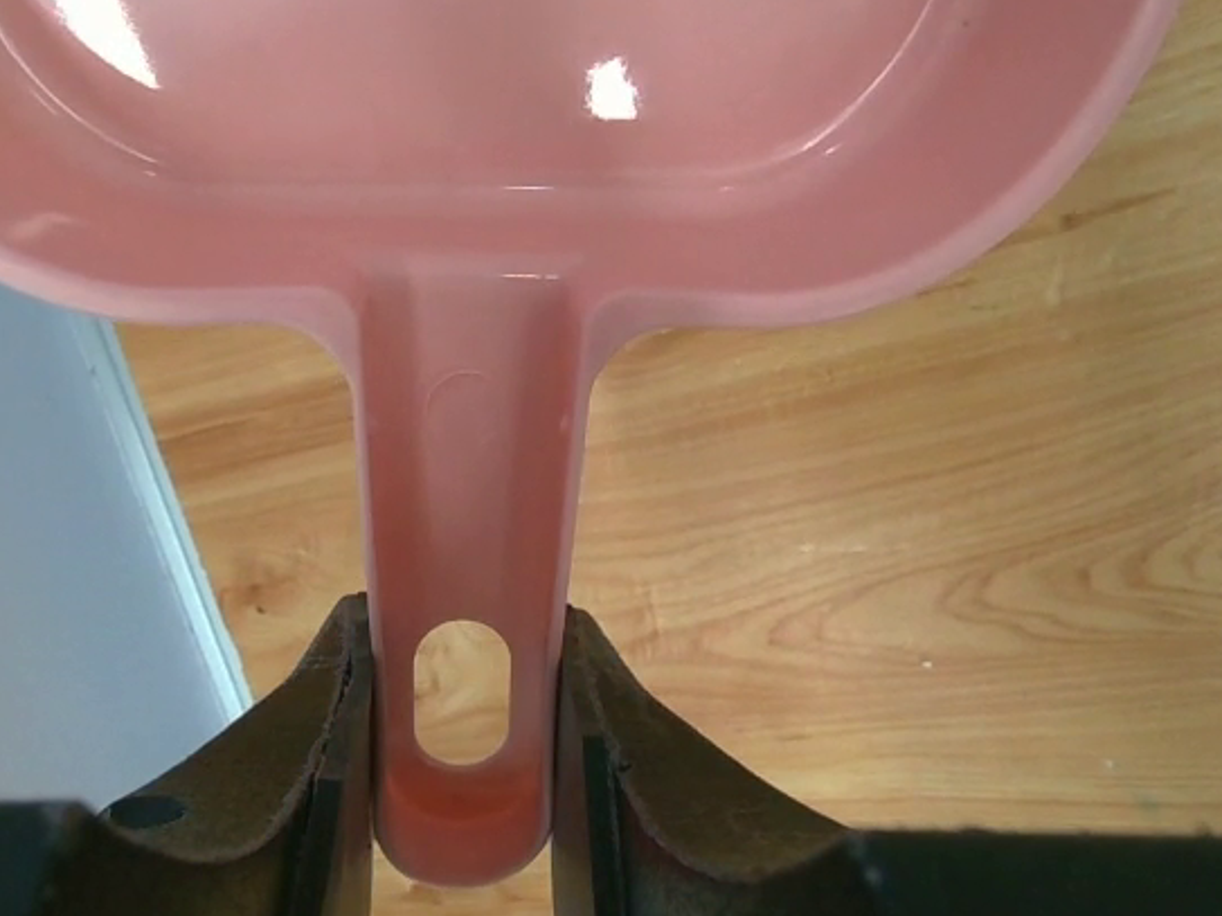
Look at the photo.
Q: For a loop over y counting down from height-1 in top-left-origin pixel coordinates, which is reached first, the pink dustpan or the handle?
A: the handle
Q: Picture a shutter sliding up over the image from the bottom. Which gets covered first: the handle or the pink dustpan?
A: the handle
